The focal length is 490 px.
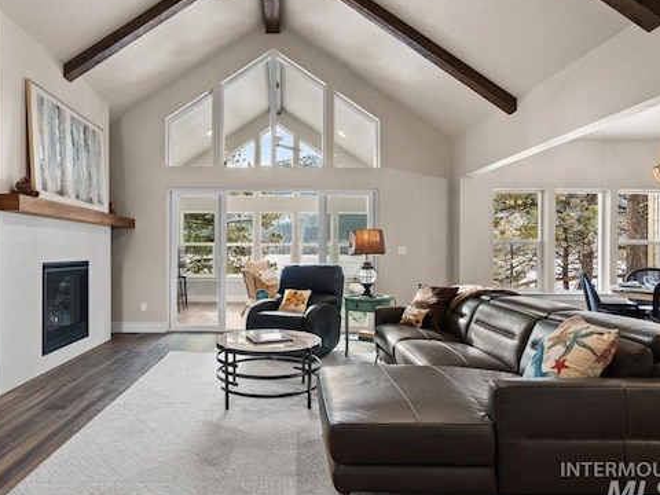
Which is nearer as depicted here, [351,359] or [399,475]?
[399,475]

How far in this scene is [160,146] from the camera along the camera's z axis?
22.2ft

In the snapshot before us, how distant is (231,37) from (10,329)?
472 centimetres

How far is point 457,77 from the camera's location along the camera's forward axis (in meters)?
5.38

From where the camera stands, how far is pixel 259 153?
6964 mm

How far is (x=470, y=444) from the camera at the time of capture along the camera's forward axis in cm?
211

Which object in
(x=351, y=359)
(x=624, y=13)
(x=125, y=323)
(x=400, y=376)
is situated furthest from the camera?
(x=125, y=323)

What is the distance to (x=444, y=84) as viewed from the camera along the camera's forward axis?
5.92 m

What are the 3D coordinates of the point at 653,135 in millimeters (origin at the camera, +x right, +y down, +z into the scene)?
(4500, -1565, 7225)

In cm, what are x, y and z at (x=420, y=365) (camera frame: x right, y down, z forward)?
(56, 74, 311)

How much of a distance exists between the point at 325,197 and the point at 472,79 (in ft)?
8.35

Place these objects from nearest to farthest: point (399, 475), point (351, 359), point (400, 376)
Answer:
point (399, 475) < point (400, 376) < point (351, 359)

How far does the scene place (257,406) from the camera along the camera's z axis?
3.56 meters

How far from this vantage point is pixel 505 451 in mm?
2129

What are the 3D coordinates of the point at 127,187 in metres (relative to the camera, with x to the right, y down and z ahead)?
(-2.88, -0.85, 6.69)

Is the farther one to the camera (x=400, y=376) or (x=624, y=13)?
(x=624, y=13)

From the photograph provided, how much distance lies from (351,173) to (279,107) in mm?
1419

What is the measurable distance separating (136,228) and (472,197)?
476 cm

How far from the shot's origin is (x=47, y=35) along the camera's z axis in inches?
173

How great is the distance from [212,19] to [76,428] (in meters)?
4.87

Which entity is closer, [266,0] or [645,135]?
[266,0]

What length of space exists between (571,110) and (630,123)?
8.66ft

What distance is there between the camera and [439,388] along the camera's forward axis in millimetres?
2540
